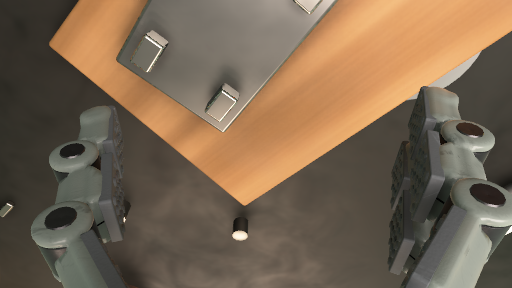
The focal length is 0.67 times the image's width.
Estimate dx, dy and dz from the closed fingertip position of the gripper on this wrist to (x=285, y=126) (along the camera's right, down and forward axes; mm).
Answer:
(20, -7, 118)

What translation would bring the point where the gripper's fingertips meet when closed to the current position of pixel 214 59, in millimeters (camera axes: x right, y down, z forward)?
(-30, -48, 78)

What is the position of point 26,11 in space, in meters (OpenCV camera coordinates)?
(-0.159, -0.092, 0.240)

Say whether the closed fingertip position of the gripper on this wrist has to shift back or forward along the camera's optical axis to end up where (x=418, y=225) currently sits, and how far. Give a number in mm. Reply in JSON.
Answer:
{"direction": "back", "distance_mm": 36}

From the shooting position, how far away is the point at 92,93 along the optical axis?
0.910 ft

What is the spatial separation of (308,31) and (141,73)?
4.47 inches

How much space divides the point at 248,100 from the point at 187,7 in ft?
0.231

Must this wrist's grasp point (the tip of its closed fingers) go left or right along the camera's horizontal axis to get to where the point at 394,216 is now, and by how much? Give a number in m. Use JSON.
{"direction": "right", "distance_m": 0.048}

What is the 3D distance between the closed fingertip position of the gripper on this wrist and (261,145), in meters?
0.129

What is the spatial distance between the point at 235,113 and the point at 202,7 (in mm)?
73

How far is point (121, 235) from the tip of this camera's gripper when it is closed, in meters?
0.068

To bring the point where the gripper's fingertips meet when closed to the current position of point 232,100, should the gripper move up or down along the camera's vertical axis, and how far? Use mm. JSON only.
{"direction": "up", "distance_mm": 22}

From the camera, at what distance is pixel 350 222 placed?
0.364m

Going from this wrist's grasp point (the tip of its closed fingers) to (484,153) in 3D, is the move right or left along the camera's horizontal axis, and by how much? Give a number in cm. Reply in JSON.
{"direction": "right", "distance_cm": 6.6}

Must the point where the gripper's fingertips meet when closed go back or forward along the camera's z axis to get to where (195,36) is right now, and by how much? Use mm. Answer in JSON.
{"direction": "forward", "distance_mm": 71}

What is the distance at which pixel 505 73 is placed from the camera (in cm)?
26.3

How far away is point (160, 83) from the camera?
0.236 m

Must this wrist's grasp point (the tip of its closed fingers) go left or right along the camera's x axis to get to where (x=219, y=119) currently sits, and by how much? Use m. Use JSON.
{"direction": "left", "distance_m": 0.027}

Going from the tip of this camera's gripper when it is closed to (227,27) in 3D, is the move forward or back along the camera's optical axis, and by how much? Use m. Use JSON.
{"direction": "forward", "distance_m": 0.067}

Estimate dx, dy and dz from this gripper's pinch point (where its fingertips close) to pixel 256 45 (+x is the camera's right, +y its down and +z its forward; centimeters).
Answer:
(-0.2, -5.5, 7.1)
